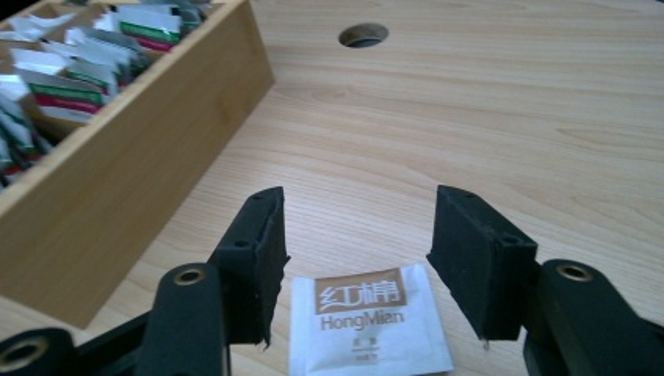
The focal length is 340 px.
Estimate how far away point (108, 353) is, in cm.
6.1
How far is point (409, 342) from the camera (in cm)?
15.0
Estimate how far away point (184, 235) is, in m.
0.212
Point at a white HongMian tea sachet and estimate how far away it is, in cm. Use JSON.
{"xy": [368, 321], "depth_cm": 15.8}
